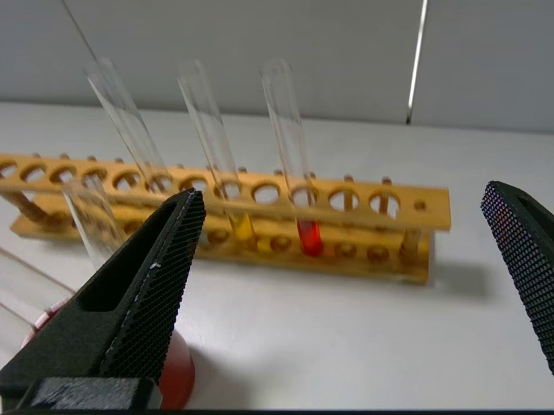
(1) Of the spot at pixel (399, 134) and the spot at pixel (178, 123), which is a longer way from the camera?
Solution: spot at pixel (178, 123)
(2) Of the spot at pixel (219, 310) and the spot at pixel (29, 105), which is a longer way from the camera?
Solution: spot at pixel (29, 105)
(3) Of the spot at pixel (53, 92) and the spot at pixel (283, 311), which is a longer way from the camera?
Solution: spot at pixel (53, 92)
(4) Would you say the spot at pixel (319, 195) lies more than 21 in from where the camera is?
Solution: no
